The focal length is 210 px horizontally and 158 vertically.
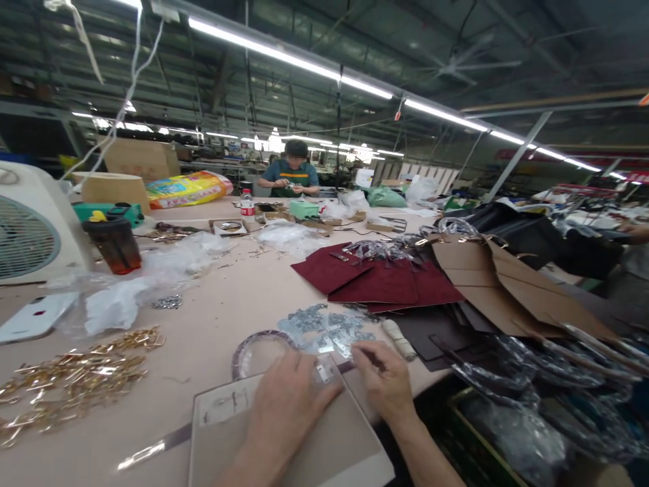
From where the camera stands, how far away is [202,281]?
61.8 centimetres

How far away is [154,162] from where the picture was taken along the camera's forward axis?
1713 mm

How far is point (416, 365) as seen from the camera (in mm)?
421

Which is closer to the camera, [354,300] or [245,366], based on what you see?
[245,366]

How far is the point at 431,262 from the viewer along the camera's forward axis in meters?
0.68

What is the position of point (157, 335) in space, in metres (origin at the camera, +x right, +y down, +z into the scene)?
(-0.331, 0.243, 0.429)

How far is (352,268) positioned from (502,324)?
1.269ft

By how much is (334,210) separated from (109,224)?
0.99 metres

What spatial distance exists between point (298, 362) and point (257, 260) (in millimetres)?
500

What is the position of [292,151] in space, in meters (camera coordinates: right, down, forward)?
(-0.278, -1.060, 1.831)

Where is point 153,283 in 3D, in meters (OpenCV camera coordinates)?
(-0.431, 0.133, 0.547)

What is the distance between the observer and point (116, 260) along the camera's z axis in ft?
1.97

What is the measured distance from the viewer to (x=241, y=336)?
1.478 ft

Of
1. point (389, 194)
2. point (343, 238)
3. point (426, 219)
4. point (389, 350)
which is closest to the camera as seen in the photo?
point (389, 350)

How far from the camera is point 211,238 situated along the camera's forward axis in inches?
33.37

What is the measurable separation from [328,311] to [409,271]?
0.884 feet

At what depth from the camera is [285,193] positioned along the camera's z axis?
198.5cm

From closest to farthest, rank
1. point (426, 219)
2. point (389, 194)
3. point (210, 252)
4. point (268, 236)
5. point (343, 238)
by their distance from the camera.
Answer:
1. point (210, 252)
2. point (268, 236)
3. point (343, 238)
4. point (426, 219)
5. point (389, 194)

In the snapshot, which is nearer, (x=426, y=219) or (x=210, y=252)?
(x=210, y=252)

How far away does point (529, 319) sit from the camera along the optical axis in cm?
46.7

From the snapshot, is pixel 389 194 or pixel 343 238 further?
pixel 389 194

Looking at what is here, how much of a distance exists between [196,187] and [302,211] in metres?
0.81

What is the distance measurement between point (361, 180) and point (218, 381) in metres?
2.54
